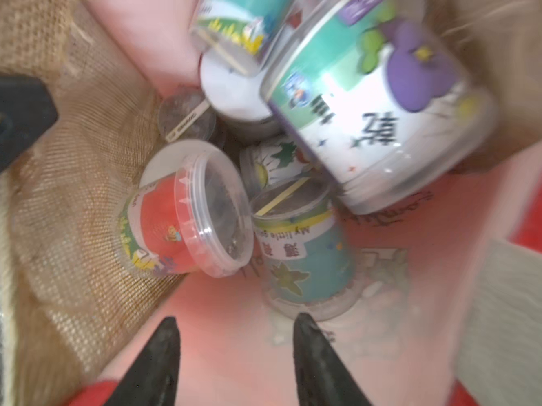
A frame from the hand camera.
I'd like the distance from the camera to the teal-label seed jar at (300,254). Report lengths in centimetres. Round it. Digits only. 16
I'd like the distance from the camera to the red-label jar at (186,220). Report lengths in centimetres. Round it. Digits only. 14
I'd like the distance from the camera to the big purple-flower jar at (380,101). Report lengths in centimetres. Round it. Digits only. 12
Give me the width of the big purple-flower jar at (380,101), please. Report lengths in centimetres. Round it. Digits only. 9
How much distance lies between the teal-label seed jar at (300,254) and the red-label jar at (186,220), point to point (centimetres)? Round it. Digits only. 7
